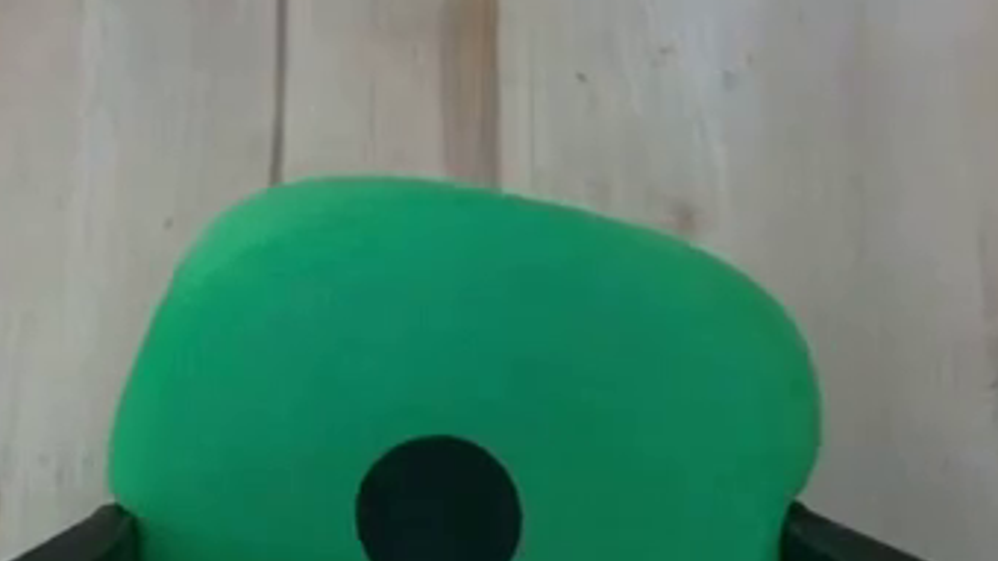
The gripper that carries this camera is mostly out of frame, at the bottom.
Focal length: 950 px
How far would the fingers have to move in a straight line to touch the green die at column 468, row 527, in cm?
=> roughly 1.3 cm
